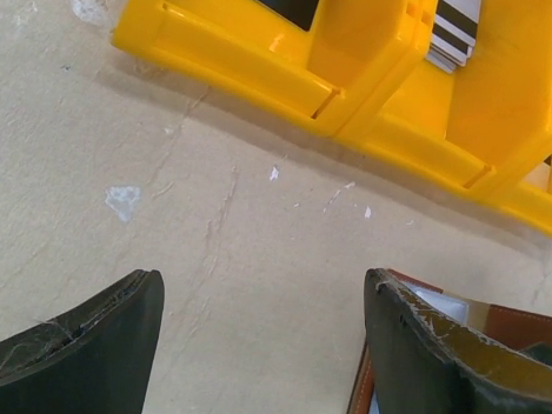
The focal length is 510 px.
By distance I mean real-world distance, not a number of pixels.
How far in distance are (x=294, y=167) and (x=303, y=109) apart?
0.144 feet

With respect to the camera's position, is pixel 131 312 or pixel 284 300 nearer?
pixel 131 312

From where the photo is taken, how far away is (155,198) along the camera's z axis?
251mm

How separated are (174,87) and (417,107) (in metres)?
0.17

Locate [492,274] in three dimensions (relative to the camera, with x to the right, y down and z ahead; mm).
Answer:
(163, 51, 378)

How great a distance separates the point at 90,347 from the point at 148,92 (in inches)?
7.04

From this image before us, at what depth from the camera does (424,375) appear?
0.286ft

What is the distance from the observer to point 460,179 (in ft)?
1.02

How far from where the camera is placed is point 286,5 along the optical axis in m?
0.29

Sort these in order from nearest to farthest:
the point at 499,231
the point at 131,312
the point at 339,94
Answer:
1. the point at 131,312
2. the point at 339,94
3. the point at 499,231

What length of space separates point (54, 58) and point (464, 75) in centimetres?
26.3

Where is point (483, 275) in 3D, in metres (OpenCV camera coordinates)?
(0.154, 0.051, 0.372)

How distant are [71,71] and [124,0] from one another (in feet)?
0.15

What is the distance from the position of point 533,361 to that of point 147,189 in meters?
0.20

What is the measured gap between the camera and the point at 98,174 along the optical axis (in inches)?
9.34

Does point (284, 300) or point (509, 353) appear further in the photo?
point (284, 300)

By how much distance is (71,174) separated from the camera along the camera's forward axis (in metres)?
0.23

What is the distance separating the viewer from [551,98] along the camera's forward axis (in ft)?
0.94

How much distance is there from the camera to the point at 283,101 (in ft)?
0.83

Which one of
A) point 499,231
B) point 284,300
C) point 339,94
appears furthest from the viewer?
point 499,231

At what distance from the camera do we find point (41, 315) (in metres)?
0.22

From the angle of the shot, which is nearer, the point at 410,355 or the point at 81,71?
the point at 410,355

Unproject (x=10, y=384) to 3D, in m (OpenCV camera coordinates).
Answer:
(-0.036, 0.024, 0.069)
